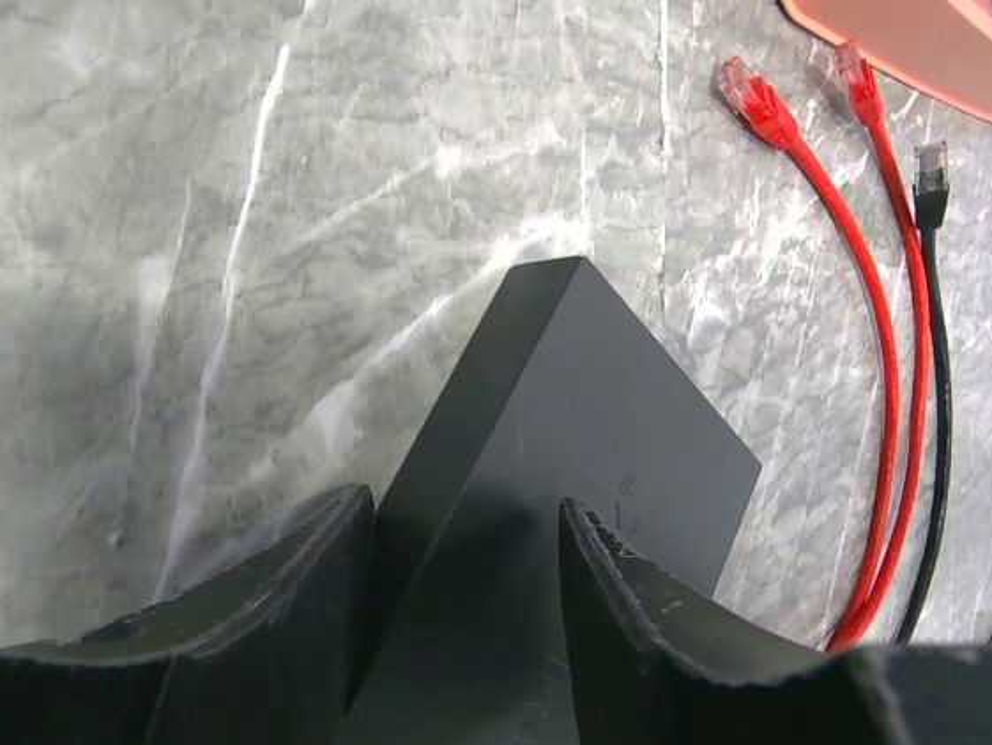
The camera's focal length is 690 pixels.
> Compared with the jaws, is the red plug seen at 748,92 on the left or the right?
Hmm, right.
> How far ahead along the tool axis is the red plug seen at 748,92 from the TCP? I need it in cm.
The red plug seen at 748,92 is 15.0cm ahead.
